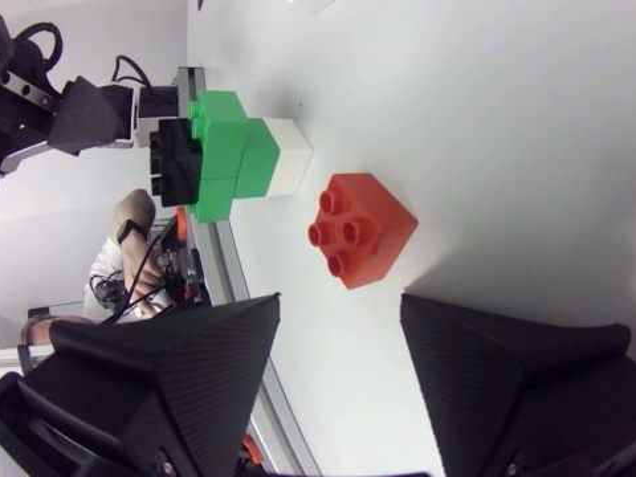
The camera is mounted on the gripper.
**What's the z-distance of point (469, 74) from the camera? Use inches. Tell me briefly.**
The estimated depth of point (469, 74) from the camera is 2.9 in.

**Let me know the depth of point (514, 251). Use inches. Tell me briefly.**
In this image, the depth of point (514, 251) is roughly 2.8 in.

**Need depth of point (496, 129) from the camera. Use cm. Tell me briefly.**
From the viewpoint of this photo, point (496, 129) is 7.1 cm away.

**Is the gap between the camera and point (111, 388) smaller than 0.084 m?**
yes

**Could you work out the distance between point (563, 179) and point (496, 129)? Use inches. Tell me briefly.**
A straight line from point (563, 179) to point (496, 129) would be 1.0 in long.

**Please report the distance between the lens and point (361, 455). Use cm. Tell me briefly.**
The estimated depth of point (361, 455) from the camera is 16.4 cm.

